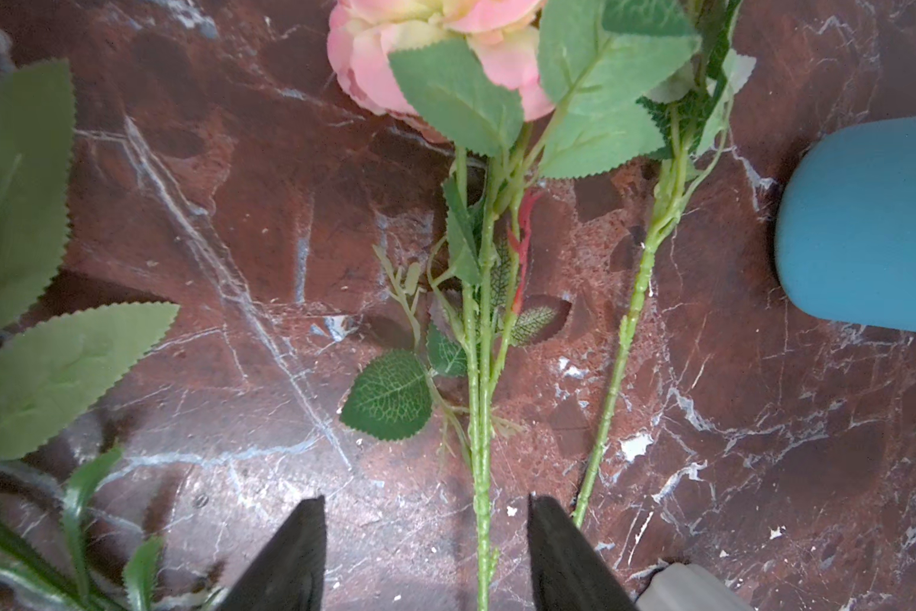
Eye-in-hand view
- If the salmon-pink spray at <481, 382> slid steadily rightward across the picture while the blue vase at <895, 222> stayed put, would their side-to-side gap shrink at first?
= yes
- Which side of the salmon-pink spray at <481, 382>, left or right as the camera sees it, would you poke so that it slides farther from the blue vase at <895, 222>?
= right
